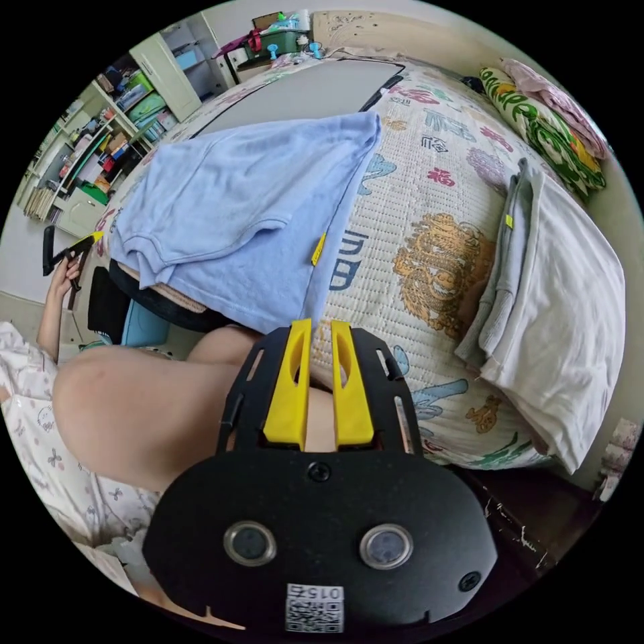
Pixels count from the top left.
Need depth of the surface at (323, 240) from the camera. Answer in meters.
0.40 m

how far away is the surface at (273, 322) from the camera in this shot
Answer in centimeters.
41 cm

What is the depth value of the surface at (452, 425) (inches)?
15 in

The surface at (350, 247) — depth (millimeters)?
416 mm

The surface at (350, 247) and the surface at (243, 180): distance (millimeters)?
390 mm

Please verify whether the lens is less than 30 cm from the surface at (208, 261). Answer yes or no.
no

